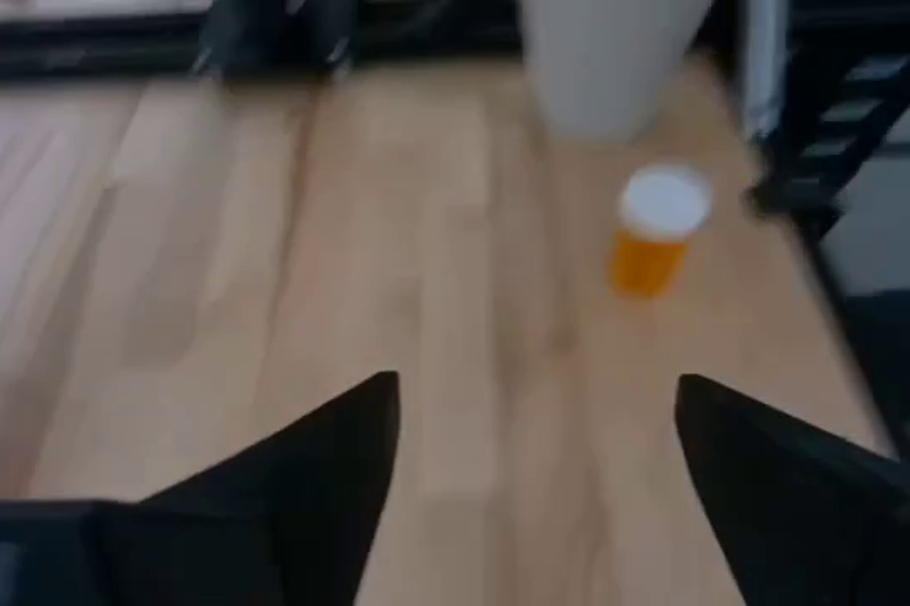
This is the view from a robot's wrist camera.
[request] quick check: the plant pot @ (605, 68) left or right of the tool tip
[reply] Right for the plant pot @ (605, 68).
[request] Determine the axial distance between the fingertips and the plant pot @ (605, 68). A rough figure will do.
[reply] I'd say 28 centimeters.
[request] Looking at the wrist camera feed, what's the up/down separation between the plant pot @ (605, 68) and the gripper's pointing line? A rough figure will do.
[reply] The plant pot @ (605, 68) is 8 centimeters up.
